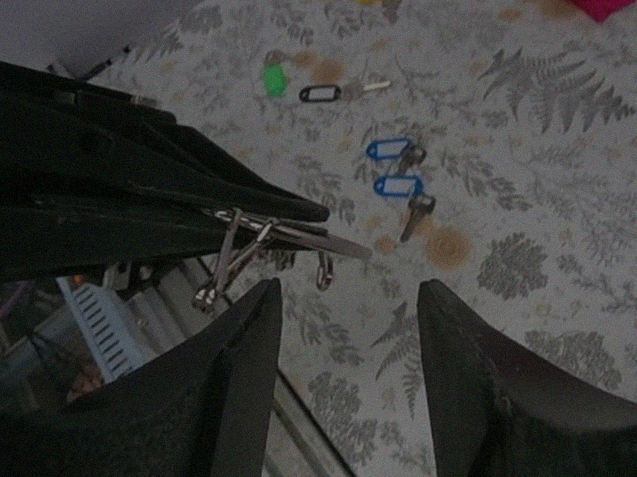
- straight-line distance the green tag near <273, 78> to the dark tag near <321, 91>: 68 mm
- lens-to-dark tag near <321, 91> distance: 651 mm
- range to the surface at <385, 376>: 489 mm
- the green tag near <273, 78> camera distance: 683 mm
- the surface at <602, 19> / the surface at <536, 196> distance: 225 mm
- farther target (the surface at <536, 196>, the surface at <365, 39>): the surface at <365, 39>
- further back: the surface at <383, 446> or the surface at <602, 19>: the surface at <602, 19>
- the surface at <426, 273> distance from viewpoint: 521 mm
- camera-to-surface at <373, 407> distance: 479 mm
